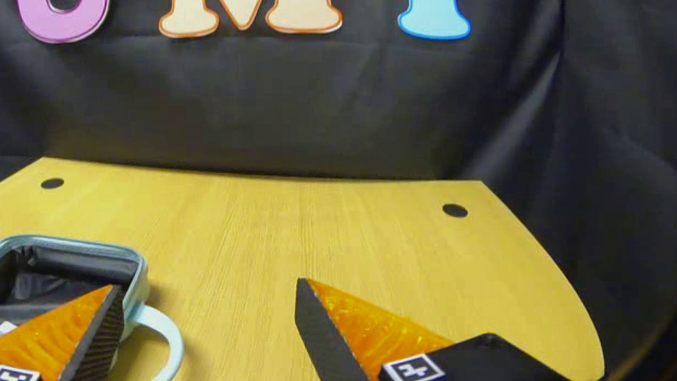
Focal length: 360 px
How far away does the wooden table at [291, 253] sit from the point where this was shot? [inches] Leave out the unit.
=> 21.5
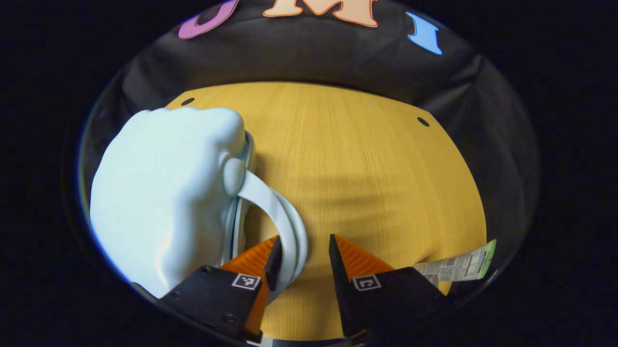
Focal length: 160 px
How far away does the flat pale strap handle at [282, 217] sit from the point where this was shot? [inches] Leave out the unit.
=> 5.2
